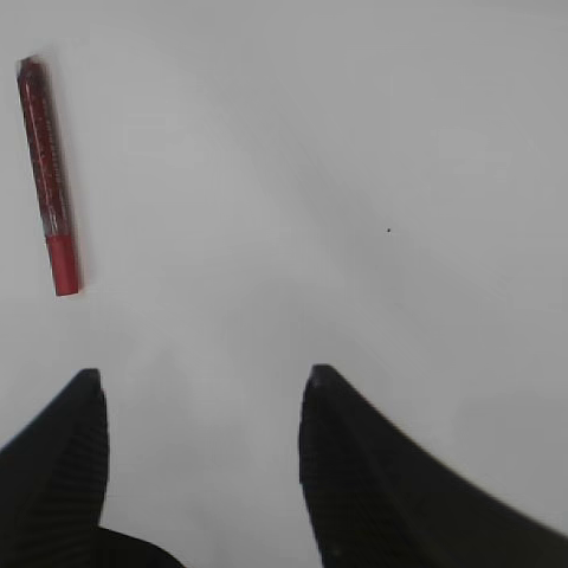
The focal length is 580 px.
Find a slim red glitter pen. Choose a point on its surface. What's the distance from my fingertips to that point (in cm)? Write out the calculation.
Where the fingertips would meet: pixel (200, 383), depth ≈ 12.1 cm
Slim red glitter pen: pixel (31, 77), depth ≈ 31.1 cm
Ahead = object depth − fingertip depth = 31.1 − 12.1 = 19.0 cm
Right of the fingertips ≈ -9.2 cm
Down from the fingertips ≈ -12.3 cm
Total distance = √(ahead² + right² + down²) = √(19.0² + (-9.2)² + (-12.3)²) = 24.4 cm
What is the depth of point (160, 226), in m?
0.314
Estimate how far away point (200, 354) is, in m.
0.314
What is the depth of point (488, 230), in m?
0.280
